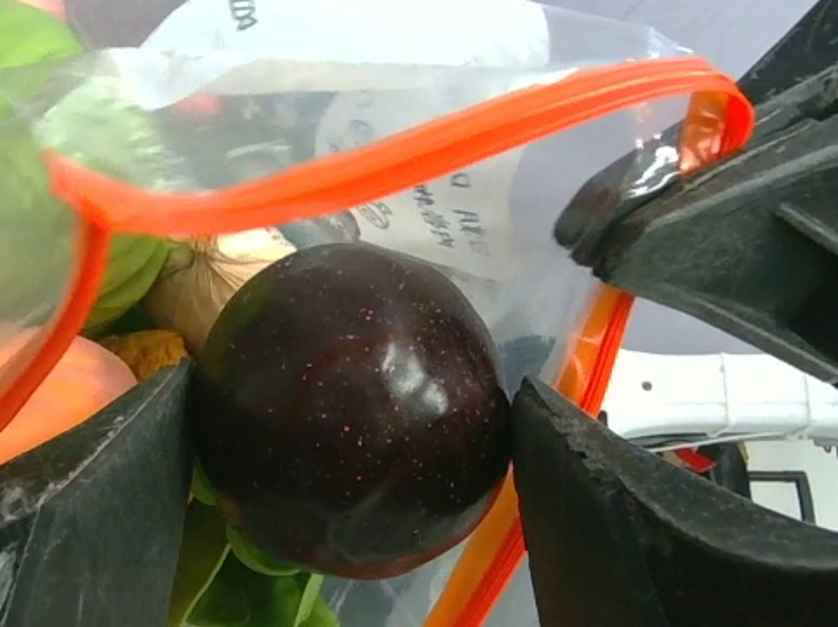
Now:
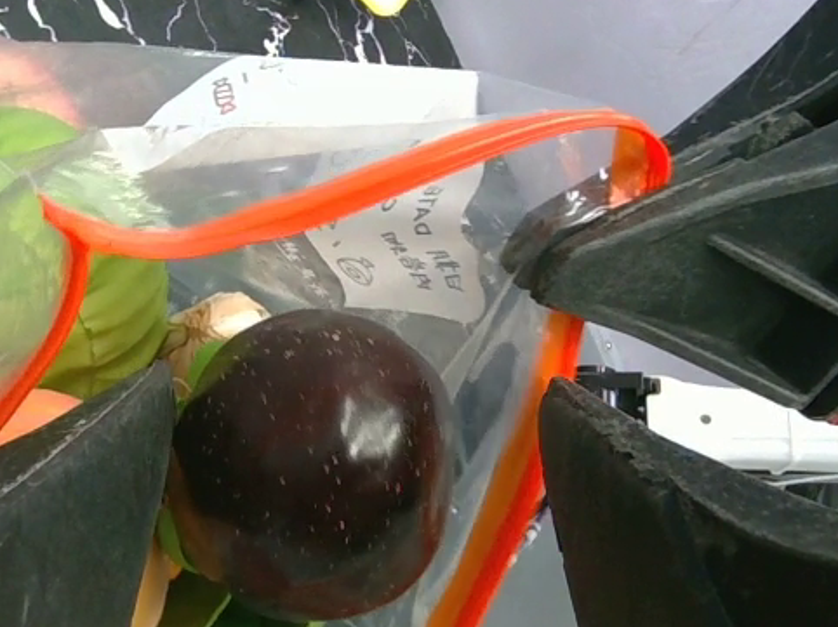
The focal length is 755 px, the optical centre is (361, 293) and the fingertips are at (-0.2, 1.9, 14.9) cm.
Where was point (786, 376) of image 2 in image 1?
[823, 348]
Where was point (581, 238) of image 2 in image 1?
[655, 210]
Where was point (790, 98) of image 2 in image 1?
out of view
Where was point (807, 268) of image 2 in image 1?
out of view
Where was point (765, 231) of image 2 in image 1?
[826, 199]
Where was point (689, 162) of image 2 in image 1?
[759, 122]
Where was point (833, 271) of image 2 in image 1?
out of view
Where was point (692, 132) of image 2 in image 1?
[757, 89]
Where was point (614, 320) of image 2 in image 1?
[674, 298]
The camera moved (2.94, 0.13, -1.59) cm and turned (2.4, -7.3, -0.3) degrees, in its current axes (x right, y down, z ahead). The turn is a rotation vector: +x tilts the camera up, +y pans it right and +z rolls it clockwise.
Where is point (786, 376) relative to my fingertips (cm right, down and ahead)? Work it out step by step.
In image 1: (823, 348)
Lens distortion: small
Without the rotation = (823, 348) rotated by (-2.4, 7.3, 0.3) degrees = (969, 390)
Parallax in x = 969 − 786 = 183 px
Pixels from centre = 969 − 361 = 608 px
Depth = (focal length × move right − pixels from centre × move ahead) ÷ parallax = (755 × 2.94 − 608 × (-1.59)) ÷ 183 = (2219.7 − (-966.72)) ÷ 183 = 3186.42 ÷ 183 = 17.4 cm
Right of the camera = (x − centre x) × depth ÷ focal length = (786 − 361) × 17.4 ÷ 755 = 9.8 cm
Down from the camera = (y − centre y) × depth ÷ focal length = (376 − 293) × 17.4 ÷ 755 = 1.9 cm
From the fingertips = (right, down, depth) − fingertips = (9.8, 1.9, 17.4) − (-0.2, 1.9, 14.9) = (10.0, 0.0, 2.5) cm
Would closing now pinch that exact spot? no
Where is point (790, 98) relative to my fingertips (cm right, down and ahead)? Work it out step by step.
In image 1: out of view, so can't triangulate
Estimated depth ≈ 15.4 cm
Right of the camera ≈ 8.9 cm
Down from the camera ≈ -4.1 cm
From the fingertips = (right, down, depth) − fingertips = (8.9, -4.1, 15.4) − (-0.2, 1.9, 14.9) = (9.1, -6.0, 0.5) cm
Would closing now pinch that exact spot? no
